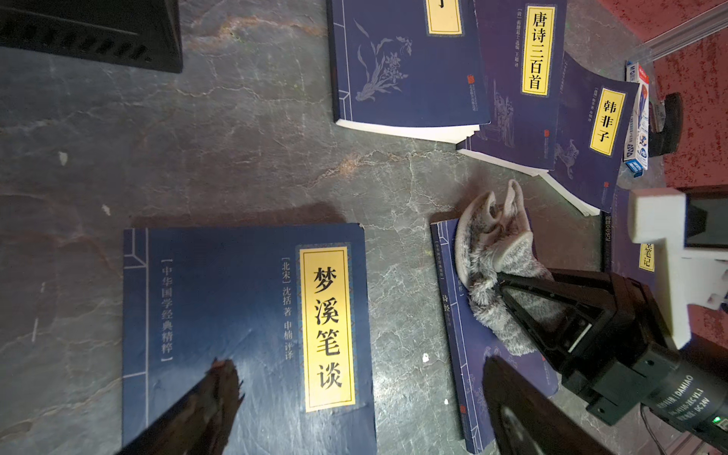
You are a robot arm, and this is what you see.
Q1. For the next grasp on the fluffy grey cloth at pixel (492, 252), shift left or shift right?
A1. right

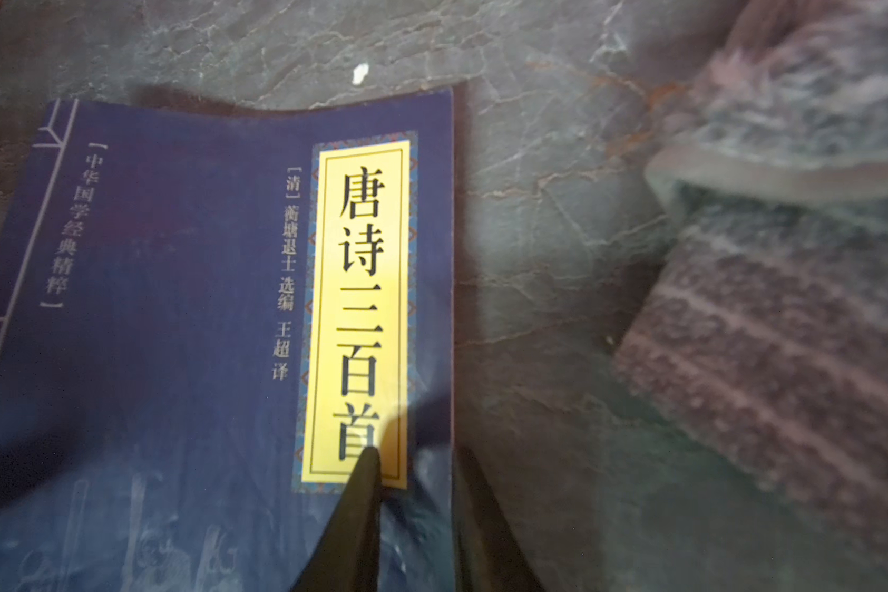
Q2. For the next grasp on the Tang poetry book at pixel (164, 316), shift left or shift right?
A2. left

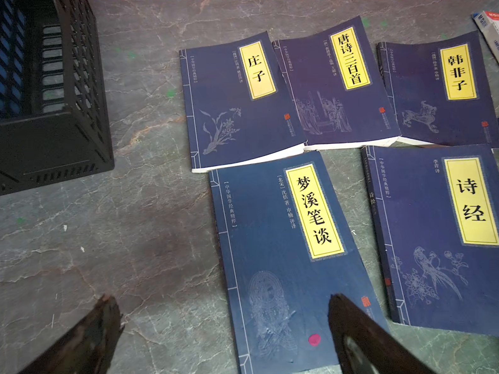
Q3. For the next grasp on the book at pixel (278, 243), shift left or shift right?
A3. right

